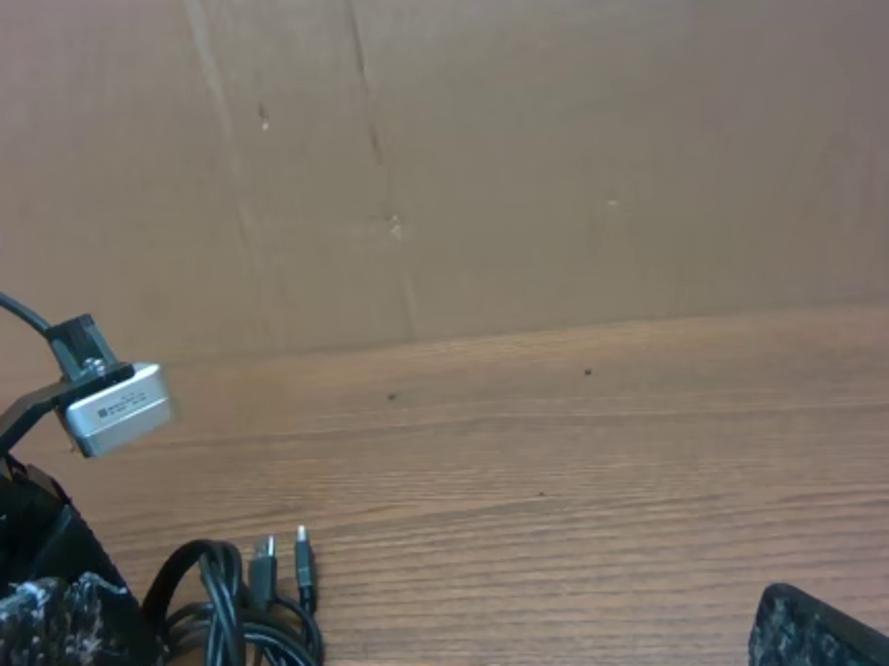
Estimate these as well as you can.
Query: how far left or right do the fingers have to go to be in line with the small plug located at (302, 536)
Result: left: 2.9 inches
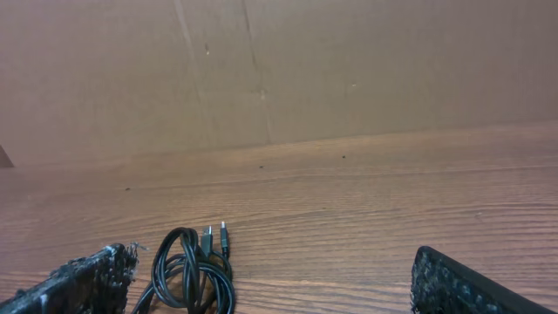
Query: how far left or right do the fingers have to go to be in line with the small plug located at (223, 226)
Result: left: 2.9 inches
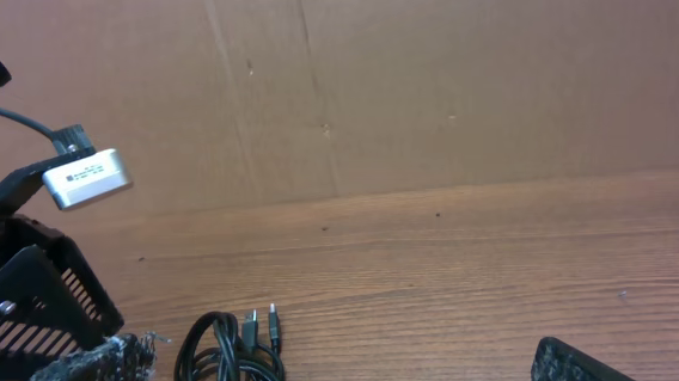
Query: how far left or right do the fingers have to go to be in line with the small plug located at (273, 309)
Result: left: 2.9 inches
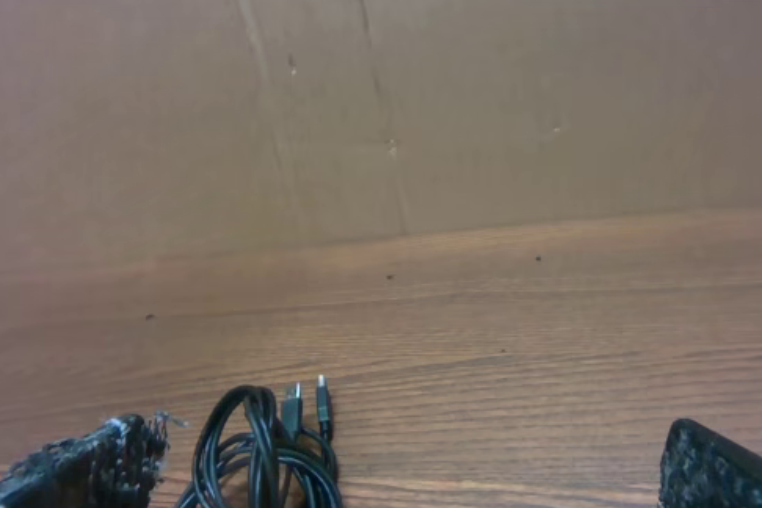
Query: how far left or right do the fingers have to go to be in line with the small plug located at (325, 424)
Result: left: 2.6 inches
